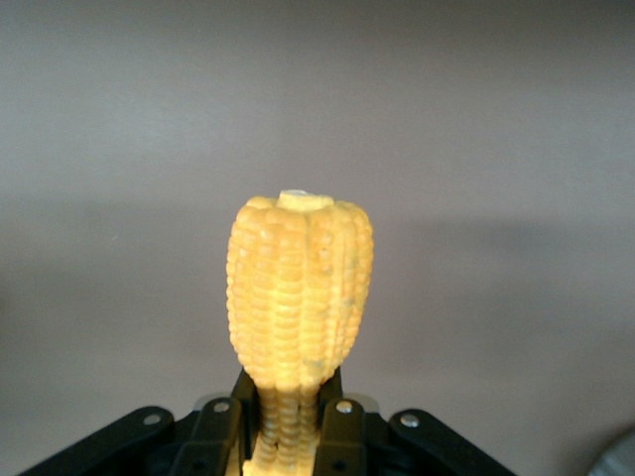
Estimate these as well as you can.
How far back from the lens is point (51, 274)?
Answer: 42.9 centimetres.
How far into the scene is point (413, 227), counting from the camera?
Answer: 39.3 centimetres.
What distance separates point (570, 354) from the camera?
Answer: 40.8 centimetres.
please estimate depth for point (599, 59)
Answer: 35.3 centimetres.
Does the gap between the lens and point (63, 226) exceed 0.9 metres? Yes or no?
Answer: No.
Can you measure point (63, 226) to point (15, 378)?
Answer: 20.4 centimetres.
